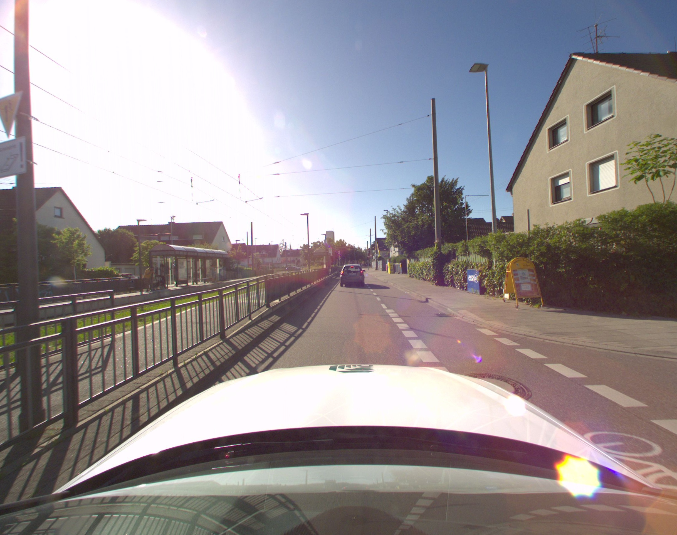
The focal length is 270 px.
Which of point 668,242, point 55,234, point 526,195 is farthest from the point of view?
point 55,234

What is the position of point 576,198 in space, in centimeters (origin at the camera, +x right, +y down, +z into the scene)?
(1117, -320, 1220)

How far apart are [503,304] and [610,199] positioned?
300 inches

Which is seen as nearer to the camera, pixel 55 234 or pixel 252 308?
pixel 252 308

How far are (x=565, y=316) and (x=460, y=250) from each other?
6780mm

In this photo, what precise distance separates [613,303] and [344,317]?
697 cm

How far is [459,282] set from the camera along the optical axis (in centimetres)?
1281

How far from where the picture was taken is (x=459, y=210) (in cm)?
2175

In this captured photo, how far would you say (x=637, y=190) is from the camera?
382 inches

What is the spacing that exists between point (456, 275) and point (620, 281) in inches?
274

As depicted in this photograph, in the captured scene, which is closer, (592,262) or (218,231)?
(592,262)

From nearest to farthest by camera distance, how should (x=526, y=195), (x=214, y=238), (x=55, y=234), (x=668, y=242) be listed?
1. (x=668, y=242)
2. (x=526, y=195)
3. (x=55, y=234)
4. (x=214, y=238)

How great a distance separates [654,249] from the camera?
21.1ft

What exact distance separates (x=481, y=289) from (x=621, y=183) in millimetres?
6829

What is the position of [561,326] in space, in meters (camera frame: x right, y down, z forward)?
(4.94, 1.29, 5.82)

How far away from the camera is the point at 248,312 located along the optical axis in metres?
6.83

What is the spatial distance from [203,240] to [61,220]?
2862cm

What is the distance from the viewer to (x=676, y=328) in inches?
204

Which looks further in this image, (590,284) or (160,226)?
(160,226)

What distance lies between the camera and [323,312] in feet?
27.8

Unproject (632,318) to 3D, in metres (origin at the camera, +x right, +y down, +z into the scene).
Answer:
(6.83, 1.17, 6.04)

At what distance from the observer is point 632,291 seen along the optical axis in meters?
6.38

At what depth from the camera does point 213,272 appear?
90.0 ft
